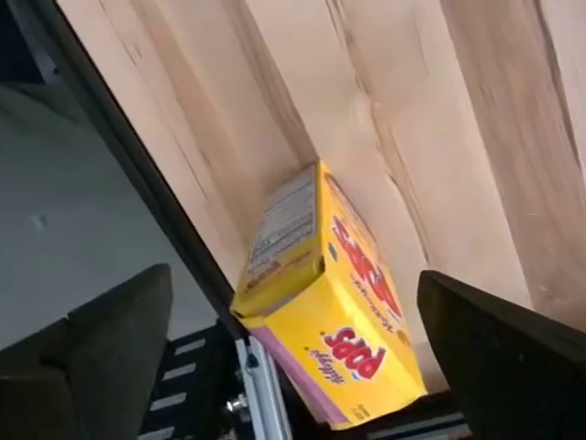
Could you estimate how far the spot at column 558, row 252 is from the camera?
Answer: Its depth is about 255 mm.
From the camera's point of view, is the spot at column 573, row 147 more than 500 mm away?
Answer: Nope
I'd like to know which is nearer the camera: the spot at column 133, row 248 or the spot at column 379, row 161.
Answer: Pretty sure it's the spot at column 379, row 161.
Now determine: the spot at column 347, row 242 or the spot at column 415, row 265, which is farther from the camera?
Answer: The spot at column 415, row 265, it's more distant.
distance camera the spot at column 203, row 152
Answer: Depth: 240 mm.
